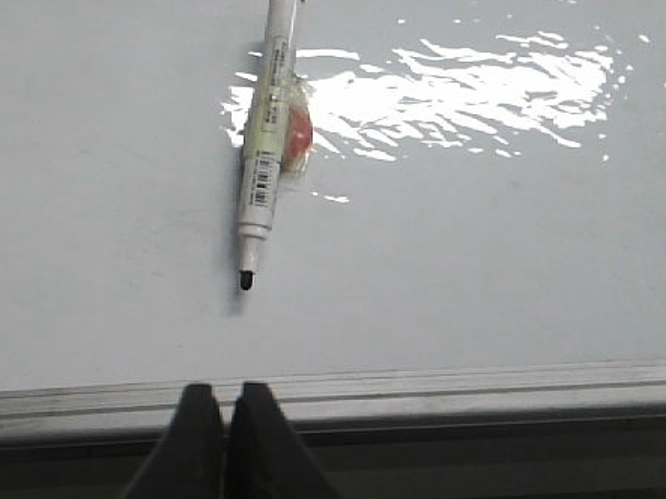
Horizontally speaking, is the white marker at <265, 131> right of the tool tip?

Yep

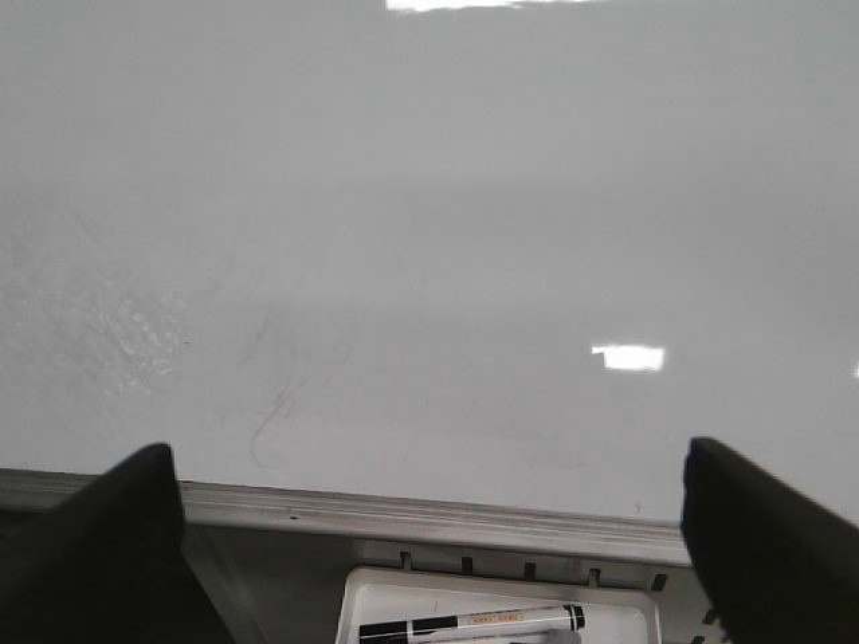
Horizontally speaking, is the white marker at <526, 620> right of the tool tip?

Yep

